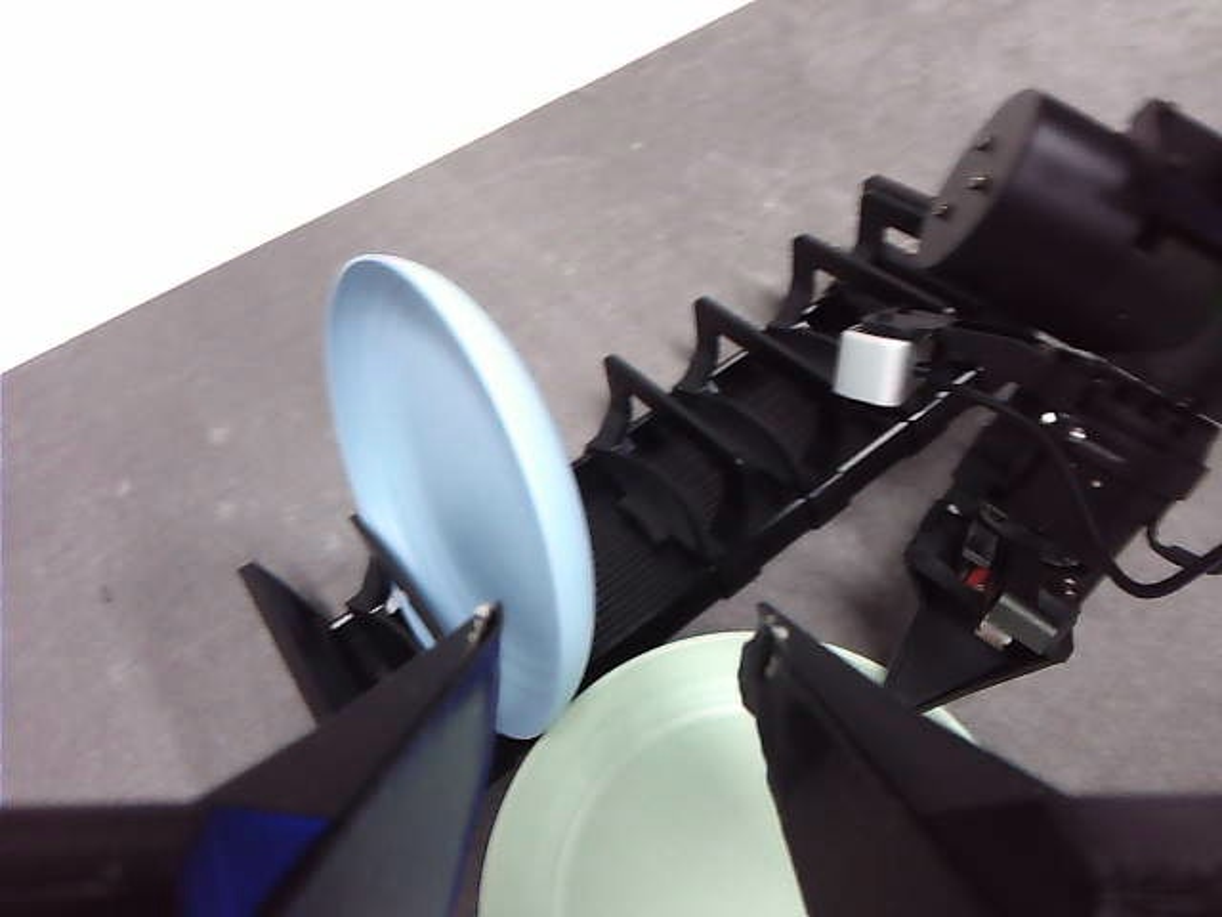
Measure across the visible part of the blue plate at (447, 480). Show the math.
Physical size ~ 19.1 cm
Opposite edges: (359, 258), (564, 706)
Size in the image = sqrt((564 - 359)**2 + (706 - 258)**2) = 493 px
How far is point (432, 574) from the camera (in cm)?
42.6
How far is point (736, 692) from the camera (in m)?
0.387
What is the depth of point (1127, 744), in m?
0.351
